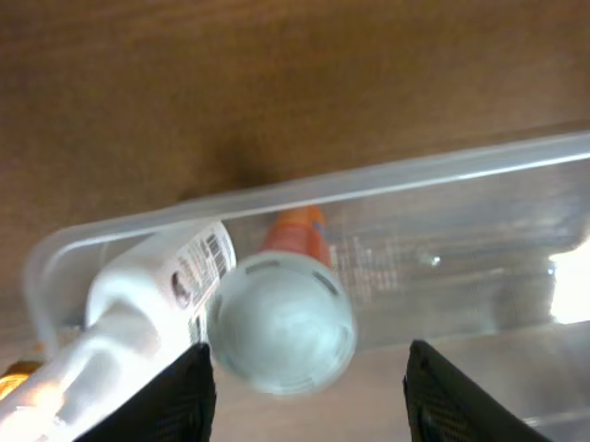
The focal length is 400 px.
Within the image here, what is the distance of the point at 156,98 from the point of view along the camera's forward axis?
0.219 metres

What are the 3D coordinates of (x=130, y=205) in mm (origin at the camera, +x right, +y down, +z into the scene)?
(-94, -9, 234)

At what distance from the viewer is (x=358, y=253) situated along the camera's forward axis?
23.2cm

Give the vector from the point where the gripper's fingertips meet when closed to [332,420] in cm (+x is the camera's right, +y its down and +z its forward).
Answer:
(2.1, 9.8, 16.5)

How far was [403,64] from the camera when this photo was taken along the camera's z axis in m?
0.207

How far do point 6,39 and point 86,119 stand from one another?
5.6 centimetres

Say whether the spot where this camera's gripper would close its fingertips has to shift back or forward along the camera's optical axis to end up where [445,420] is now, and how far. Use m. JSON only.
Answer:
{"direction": "back", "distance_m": 0.027}

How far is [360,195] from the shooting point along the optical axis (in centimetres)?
22.4

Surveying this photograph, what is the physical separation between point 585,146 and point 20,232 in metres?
0.327

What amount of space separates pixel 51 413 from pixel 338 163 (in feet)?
0.548

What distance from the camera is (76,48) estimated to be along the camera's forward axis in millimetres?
216

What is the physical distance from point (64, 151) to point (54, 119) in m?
0.018

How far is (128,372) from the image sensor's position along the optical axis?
122 millimetres

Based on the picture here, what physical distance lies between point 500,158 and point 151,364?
198 mm

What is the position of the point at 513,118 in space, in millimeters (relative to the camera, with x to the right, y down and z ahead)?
(118, -56, 210)

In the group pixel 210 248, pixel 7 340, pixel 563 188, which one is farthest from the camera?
pixel 7 340

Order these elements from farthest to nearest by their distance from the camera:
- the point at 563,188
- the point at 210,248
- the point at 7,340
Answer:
the point at 7,340
the point at 563,188
the point at 210,248

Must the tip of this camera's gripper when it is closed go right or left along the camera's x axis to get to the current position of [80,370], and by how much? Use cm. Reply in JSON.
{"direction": "left", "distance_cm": 6.4}

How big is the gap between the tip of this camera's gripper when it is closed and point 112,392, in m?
0.062

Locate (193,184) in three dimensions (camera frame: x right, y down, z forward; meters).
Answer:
(-0.057, -0.020, 0.229)

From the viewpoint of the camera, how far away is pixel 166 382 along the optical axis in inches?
2.91

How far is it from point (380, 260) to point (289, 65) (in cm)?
12.0

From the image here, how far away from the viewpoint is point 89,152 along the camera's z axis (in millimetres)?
229

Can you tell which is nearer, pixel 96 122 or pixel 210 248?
pixel 210 248

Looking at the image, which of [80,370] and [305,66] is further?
[305,66]

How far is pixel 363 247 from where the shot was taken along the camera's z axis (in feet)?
0.757
